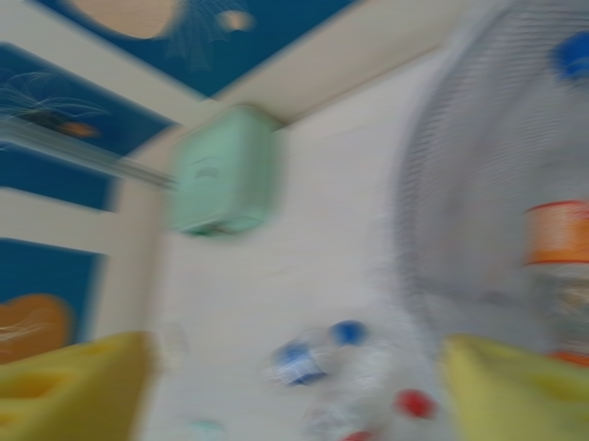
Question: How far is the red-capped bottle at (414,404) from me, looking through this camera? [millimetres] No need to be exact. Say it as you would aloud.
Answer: Three hundred eighty-three millimetres

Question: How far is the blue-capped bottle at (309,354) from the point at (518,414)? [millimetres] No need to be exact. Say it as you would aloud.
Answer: Four hundred forty-two millimetres

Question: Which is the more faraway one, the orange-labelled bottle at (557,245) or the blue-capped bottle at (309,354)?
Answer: The blue-capped bottle

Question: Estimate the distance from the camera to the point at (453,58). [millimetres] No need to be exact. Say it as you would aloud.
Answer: One hundred eighty-six millimetres

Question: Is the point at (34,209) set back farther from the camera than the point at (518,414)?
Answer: Yep

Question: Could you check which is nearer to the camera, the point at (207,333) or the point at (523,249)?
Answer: The point at (523,249)

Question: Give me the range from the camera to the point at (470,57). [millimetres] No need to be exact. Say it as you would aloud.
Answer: One hundred eighty-three millimetres

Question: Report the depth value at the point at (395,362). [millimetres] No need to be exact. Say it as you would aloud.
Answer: Four hundred twenty-one millimetres

